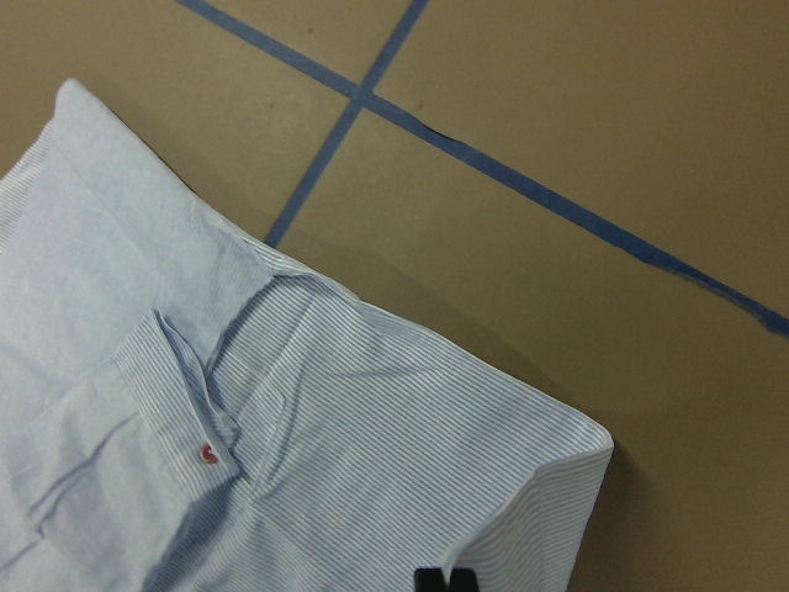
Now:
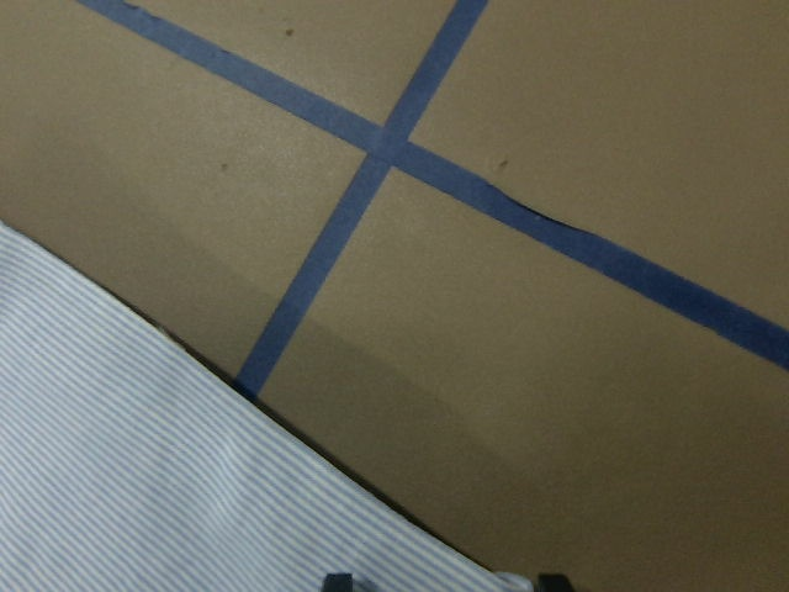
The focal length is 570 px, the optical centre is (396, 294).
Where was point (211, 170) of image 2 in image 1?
[263, 108]
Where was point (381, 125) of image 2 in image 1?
[358, 84]
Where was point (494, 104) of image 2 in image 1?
[419, 73]
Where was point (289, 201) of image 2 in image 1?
[306, 126]
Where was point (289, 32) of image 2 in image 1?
[310, 30]
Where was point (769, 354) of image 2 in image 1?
[542, 201]
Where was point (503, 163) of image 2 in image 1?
[421, 105]
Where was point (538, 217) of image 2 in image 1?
[437, 134]
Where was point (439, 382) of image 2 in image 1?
[381, 220]
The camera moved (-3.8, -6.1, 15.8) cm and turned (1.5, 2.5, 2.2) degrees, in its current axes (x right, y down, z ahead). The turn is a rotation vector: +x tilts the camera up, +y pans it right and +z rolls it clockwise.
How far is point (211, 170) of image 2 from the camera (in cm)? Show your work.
Same point in image 1: (263, 108)
Lens distortion: small
Corrected for the turn = (263, 108) rotated by (-1.5, -2.5, -2.2) degrees = (231, 128)
Disparity in y = 128 - 170 = -42 px
Pixels from centre = 128 - 294 = -166 px
Depth = (focal length · move down - pixels from centre · move ahead) / disparity = (570 · (-6.1) - (-166) · 15.8) / (-42) = (-3477 - (-2622.8)) / (-42) = -854.2 / (-42) = 20.3 cm
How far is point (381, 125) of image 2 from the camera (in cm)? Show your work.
Same point in image 1: (358, 84)
Lens distortion: small
Corrected for the turn = (358, 84) rotated by (-1.5, -2.5, -2.2) degrees = (326, 102)
Disparity in x = 326 - 381 = -55 px
Pixels from centre = 326 - 396 = -70 px
Depth = (focal length · move right - pixels from centre · move ahead) / disparity = (570 · (-3.8) - (-70) · 15.8) / (-55) = (-2166 - (-1106)) / (-55) = -1060 / (-55) = 19.3 cm
